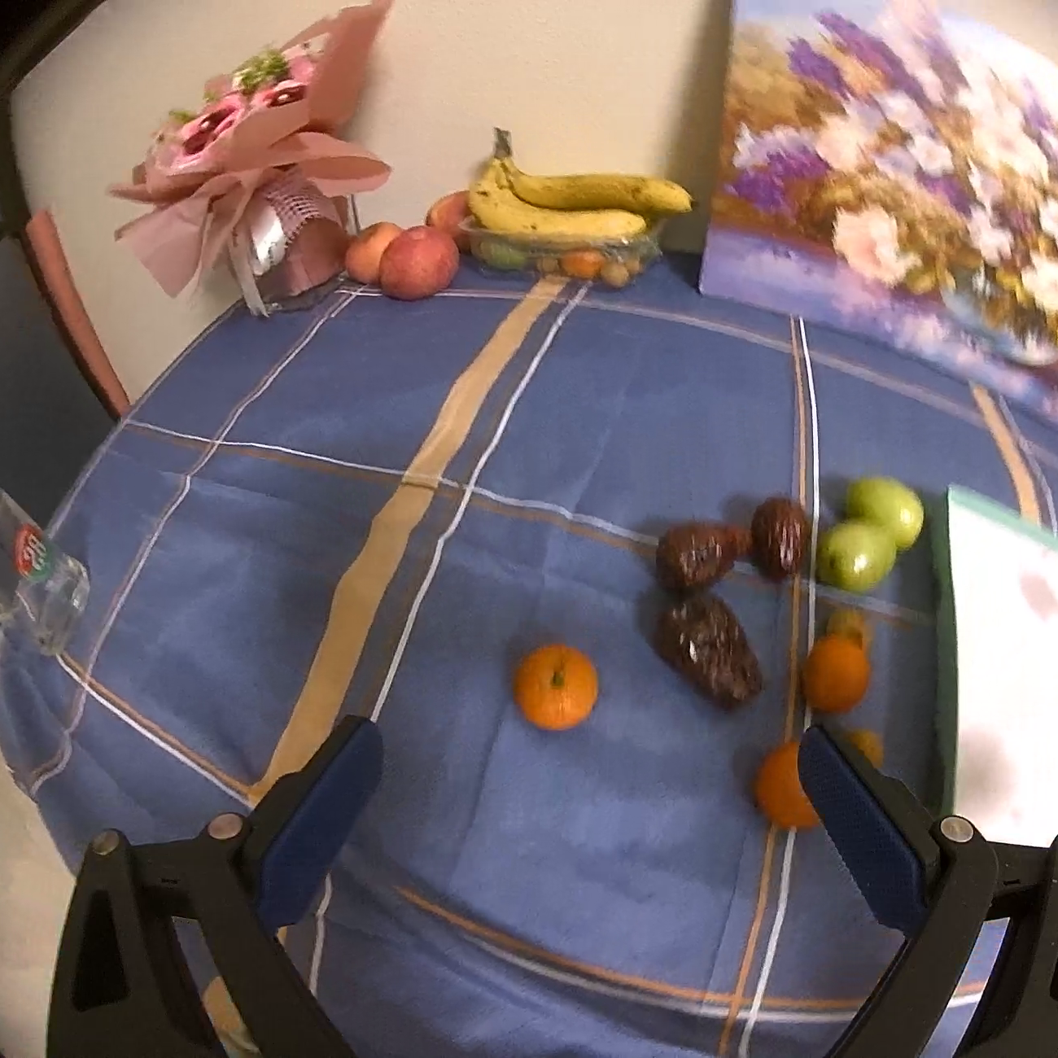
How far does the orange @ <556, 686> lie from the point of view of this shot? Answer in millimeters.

197 millimeters

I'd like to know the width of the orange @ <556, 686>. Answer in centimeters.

3.5 centimeters

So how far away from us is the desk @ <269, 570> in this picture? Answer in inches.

9.7 inches

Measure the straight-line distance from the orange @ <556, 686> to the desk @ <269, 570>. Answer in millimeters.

184 millimeters

